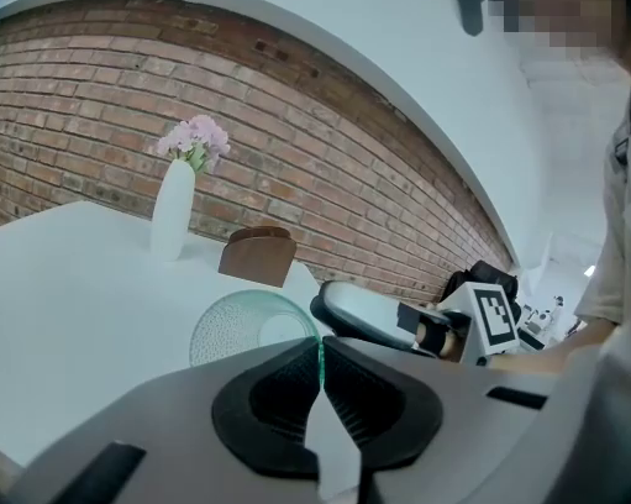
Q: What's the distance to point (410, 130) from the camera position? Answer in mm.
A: about 638 mm
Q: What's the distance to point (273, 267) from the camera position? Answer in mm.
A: about 422 mm
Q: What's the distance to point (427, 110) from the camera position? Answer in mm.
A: about 483 mm
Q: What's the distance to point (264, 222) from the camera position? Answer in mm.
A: about 589 mm
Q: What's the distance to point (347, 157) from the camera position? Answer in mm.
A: about 604 mm
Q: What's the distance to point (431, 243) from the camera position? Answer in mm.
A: about 925 mm
